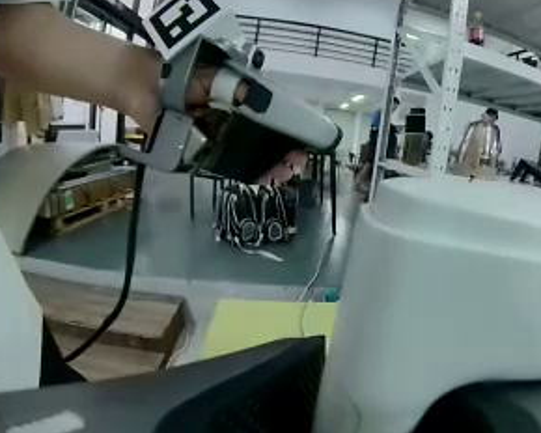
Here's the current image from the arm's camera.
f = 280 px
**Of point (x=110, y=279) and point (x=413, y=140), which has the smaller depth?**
Of point (x=110, y=279) and point (x=413, y=140), the shallower in depth is point (x=413, y=140).

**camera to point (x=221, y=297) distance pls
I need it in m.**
The camera is separated from point (x=221, y=297) by 1.61 m.

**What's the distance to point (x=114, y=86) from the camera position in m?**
Measured from the camera, point (x=114, y=86) is 0.25 m away.

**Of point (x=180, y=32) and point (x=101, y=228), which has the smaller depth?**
Looking at point (x=180, y=32) and point (x=101, y=228), what sits nearer the lens is point (x=180, y=32).

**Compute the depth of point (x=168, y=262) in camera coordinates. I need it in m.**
The range from the camera to point (x=168, y=262) is 1.83 m.

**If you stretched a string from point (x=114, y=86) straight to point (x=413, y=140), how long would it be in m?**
The Euclidean distance from point (x=114, y=86) to point (x=413, y=140) measures 1.15 m.

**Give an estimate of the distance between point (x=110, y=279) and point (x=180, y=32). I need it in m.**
Taking depth into account, point (x=110, y=279) and point (x=180, y=32) are 1.76 m apart.

